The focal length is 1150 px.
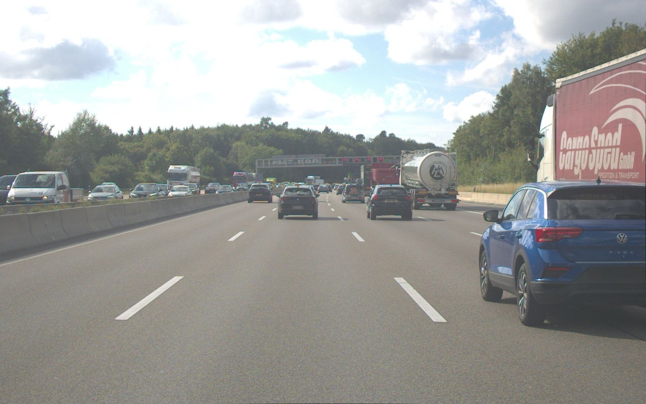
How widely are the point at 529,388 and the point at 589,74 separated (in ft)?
60.6

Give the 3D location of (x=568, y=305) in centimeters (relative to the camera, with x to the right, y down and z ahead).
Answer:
(226, 98, 1049)

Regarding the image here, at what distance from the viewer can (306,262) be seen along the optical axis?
72.1 feet

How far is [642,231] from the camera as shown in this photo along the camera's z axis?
1038cm

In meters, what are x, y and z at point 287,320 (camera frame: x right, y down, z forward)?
(-0.37, 1.35, 12.79)

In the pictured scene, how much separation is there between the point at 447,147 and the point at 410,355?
189 ft

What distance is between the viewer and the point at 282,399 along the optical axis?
8.05m

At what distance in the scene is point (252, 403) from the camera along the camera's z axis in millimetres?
8004

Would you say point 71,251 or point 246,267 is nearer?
point 246,267

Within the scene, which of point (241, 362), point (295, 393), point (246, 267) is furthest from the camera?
point (246, 267)

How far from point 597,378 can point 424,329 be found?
3.16 metres

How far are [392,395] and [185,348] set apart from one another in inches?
116

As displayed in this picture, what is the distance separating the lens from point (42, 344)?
10.8 m

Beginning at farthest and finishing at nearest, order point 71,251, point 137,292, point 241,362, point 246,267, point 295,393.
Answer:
point 71,251 → point 246,267 → point 137,292 → point 241,362 → point 295,393

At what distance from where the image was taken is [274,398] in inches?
320

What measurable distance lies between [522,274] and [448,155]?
54112 mm

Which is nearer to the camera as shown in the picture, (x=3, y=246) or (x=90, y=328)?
(x=90, y=328)

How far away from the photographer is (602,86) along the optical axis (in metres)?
25.2

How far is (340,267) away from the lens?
20.6m

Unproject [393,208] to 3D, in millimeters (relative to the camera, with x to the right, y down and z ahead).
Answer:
(2972, 453, 47469)

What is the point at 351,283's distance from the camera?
56.5ft

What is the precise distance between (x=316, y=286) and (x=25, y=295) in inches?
167

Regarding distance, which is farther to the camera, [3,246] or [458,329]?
[3,246]
